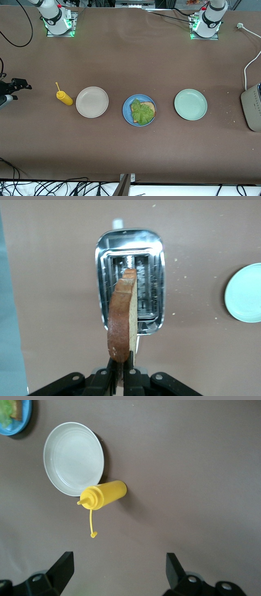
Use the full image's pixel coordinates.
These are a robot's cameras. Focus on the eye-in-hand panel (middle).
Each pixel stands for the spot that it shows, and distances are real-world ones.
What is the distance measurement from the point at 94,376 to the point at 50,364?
0.621 m

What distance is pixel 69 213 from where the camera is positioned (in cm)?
48.4

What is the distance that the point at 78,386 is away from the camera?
10.5cm

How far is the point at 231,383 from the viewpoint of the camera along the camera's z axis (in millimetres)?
615

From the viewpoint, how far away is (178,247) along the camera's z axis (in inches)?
19.65

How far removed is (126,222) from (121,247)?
203mm

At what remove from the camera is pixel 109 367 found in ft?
0.415

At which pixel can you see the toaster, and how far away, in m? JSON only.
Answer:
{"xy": [143, 287], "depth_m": 0.366}

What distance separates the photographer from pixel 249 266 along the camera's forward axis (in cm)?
49.0

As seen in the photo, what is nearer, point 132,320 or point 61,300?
point 132,320

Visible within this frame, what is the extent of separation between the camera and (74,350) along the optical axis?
23.70 inches

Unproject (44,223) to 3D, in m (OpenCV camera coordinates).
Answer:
(-0.276, -0.240, 0.493)

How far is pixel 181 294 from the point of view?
1.756ft

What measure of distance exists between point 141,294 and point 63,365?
473 mm

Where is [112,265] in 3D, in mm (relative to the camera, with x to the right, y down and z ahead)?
(-41, -75, 343)

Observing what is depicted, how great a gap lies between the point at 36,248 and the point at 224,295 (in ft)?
2.108

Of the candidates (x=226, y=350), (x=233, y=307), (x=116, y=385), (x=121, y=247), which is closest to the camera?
(x=116, y=385)

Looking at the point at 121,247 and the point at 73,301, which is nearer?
the point at 121,247
